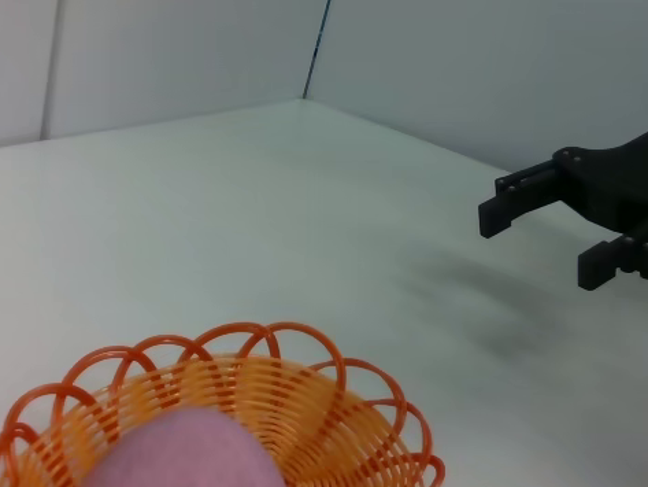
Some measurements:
[INFO] camera range to the spot at x=515, y=95 (inches): 32.8
[INFO] camera-to-spot at x=343, y=235 distance (inches): 22.9
[INFO] the spot at x=189, y=288 distance to camera (inches): 17.8
[INFO] the spot at x=610, y=170 range from camera (inches): 17.6
[INFO] further back: the spot at x=228, y=246 or the spot at x=400, y=129: spot at x=400, y=129
[INFO] the spot at x=29, y=365 depth estimate (inches): 13.8
